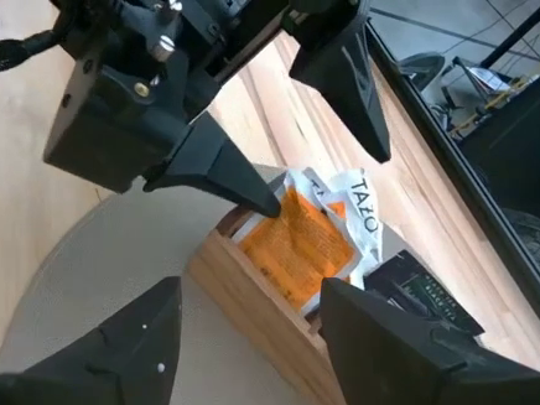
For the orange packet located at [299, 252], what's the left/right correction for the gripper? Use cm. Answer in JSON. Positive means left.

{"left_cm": -3.6}

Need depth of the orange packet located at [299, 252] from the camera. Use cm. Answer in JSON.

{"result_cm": 23.7}

